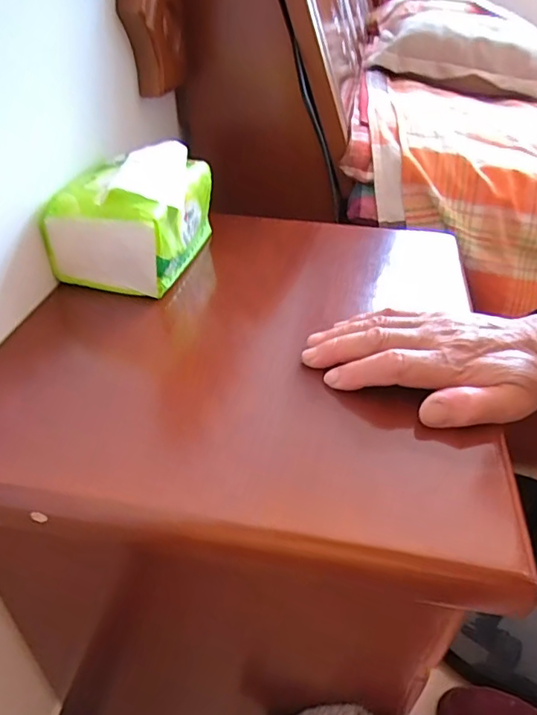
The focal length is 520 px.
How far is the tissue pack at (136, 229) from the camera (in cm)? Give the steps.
Opposite edges: (39, 219), (210, 219)
Actual size ≈ 14.7 cm
Apparent size = 210 - 39 = 171 px
Distance = focal length × actual size / apparent size = 520 × 14.7 / 171 = 44.7 cm
